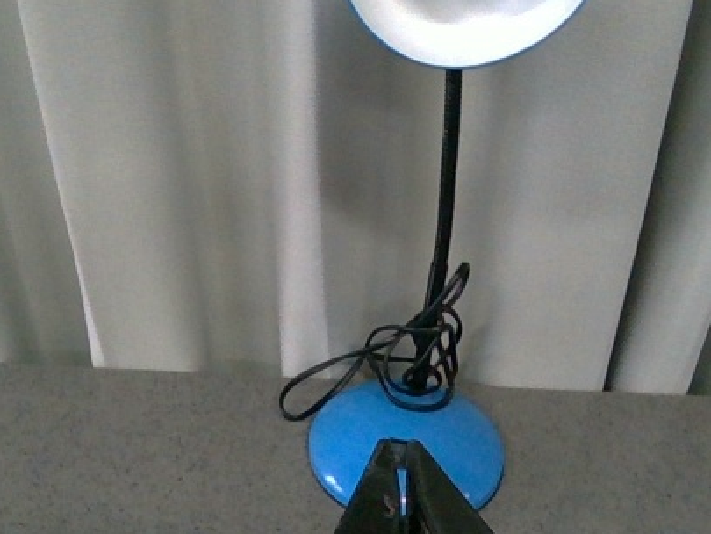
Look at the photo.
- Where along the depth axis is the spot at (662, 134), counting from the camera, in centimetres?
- The spot at (662, 134) sits about 48.5cm away.
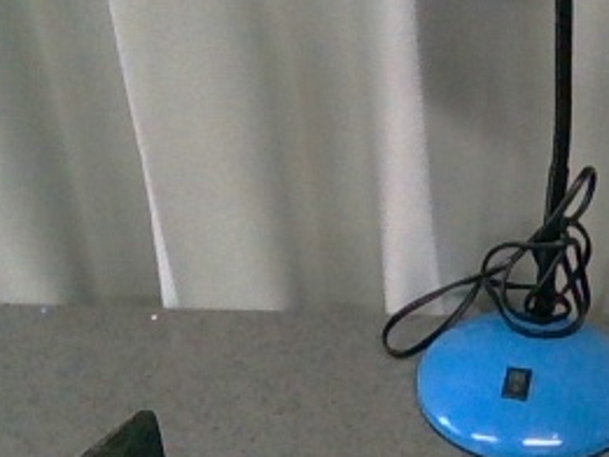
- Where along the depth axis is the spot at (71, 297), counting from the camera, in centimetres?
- The spot at (71, 297) sits about 71.9cm away.
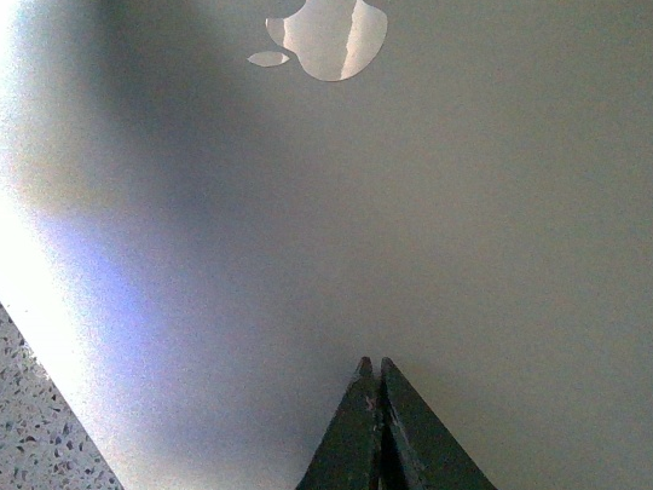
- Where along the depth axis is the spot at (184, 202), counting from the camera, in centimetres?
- The spot at (184, 202) sits about 12.0cm away.
